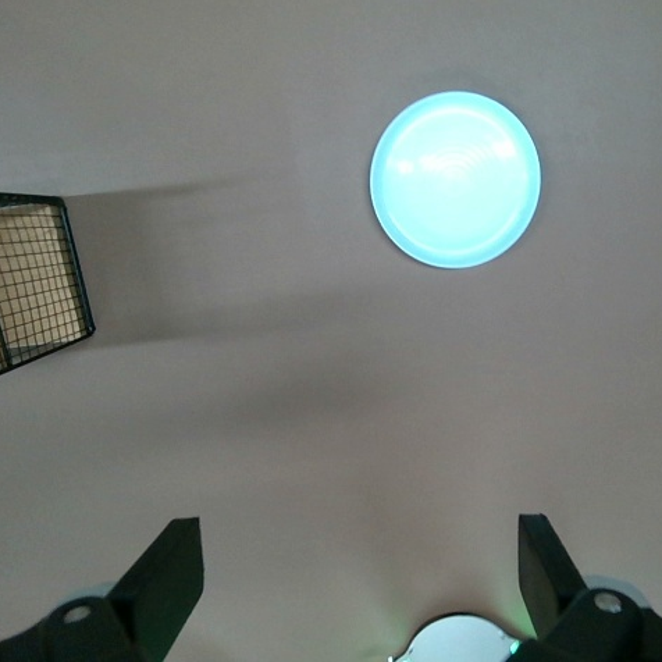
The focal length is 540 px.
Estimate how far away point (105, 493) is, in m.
0.676
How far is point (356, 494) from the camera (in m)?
0.682
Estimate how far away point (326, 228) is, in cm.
60.8
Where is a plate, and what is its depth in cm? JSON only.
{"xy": [455, 167], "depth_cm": 59.3}
